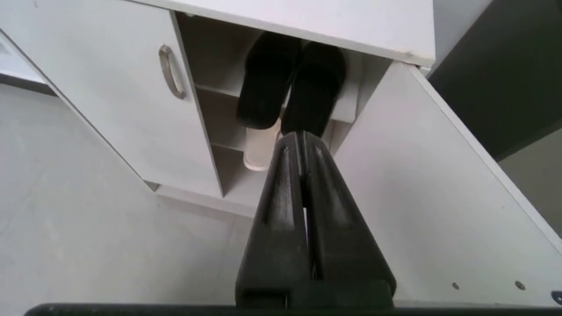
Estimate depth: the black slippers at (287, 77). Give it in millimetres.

~531 millimetres

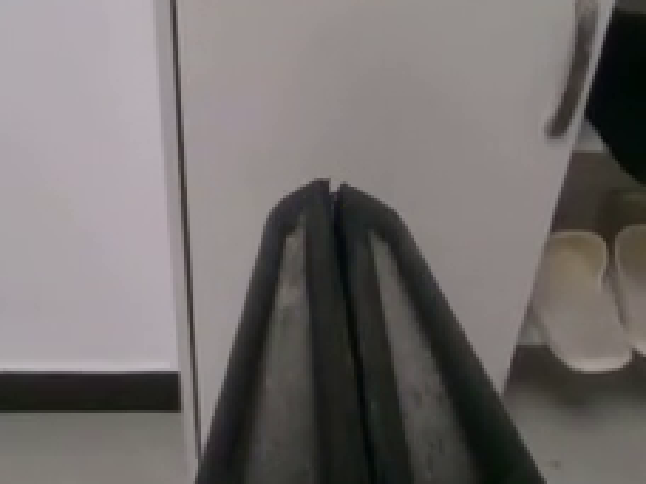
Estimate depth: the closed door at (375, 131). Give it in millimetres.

~529 millimetres

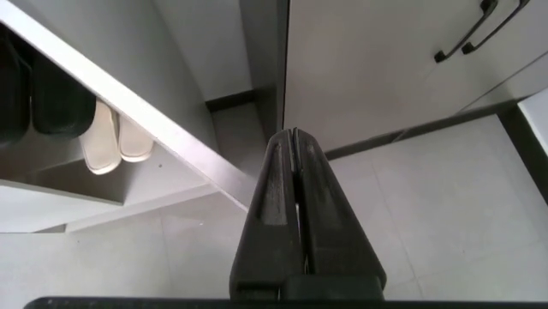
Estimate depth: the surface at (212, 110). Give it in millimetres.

~1073 millimetres

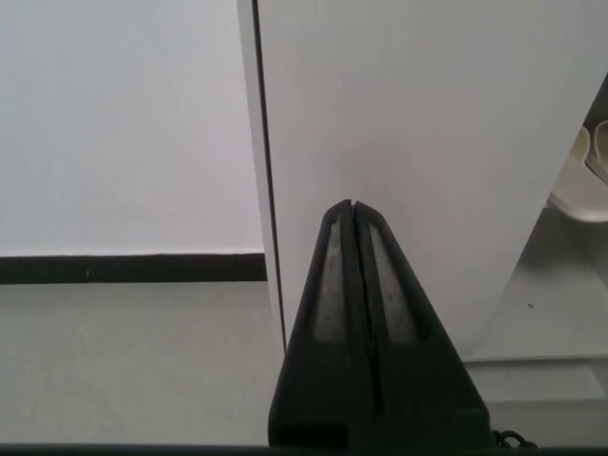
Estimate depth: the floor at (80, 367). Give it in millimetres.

~661 millimetres

